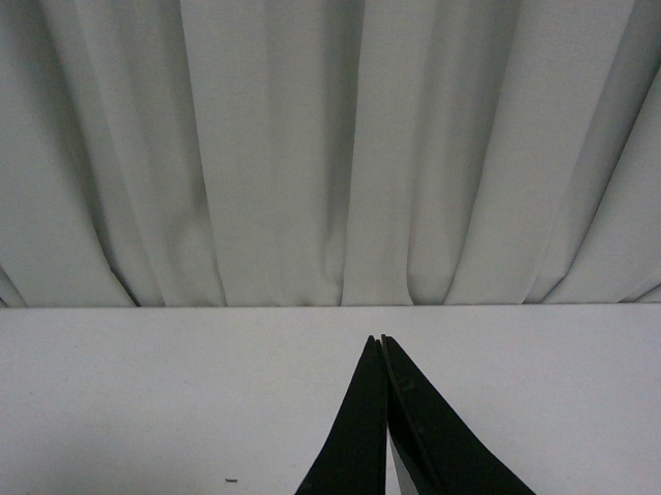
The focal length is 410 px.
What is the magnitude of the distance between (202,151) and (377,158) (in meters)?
0.161

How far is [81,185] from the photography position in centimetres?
42.2

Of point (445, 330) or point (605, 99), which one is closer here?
point (605, 99)

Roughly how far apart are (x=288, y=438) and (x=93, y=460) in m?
0.171

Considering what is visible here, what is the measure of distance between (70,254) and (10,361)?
0.137 metres

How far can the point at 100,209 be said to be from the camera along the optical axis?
45.0 centimetres

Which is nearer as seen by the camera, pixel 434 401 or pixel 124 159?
pixel 434 401

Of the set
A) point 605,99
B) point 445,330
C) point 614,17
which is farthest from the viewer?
point 445,330

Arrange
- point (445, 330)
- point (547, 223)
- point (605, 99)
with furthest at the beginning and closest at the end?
point (445, 330), point (547, 223), point (605, 99)

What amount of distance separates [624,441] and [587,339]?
134mm

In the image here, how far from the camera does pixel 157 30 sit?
0.333 m

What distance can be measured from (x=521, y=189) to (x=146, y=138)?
0.358m

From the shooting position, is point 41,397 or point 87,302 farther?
point 87,302

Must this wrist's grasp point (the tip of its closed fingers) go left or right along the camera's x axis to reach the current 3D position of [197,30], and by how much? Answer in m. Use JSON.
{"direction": "left", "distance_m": 0.111}

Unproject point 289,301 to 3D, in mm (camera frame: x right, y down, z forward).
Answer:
(-53, 63, 529)

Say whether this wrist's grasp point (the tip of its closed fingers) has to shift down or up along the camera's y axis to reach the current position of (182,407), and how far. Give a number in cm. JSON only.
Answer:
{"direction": "down", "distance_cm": 13.2}

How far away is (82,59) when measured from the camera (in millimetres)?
357

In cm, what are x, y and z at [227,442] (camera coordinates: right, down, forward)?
(-9.4, 17.3, 37.1)

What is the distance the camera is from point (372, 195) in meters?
0.408

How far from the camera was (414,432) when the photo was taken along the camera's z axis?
6.8cm

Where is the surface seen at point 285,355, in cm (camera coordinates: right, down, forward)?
(-5.1, 11.6, 46.5)

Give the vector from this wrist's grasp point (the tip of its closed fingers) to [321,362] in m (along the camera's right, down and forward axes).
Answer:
(-0.018, 0.100, 0.355)

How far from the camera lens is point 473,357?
0.460 meters

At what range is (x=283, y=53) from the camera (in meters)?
0.336

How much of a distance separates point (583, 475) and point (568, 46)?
353mm

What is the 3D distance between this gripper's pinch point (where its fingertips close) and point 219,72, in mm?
308

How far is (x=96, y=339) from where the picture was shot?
488 mm
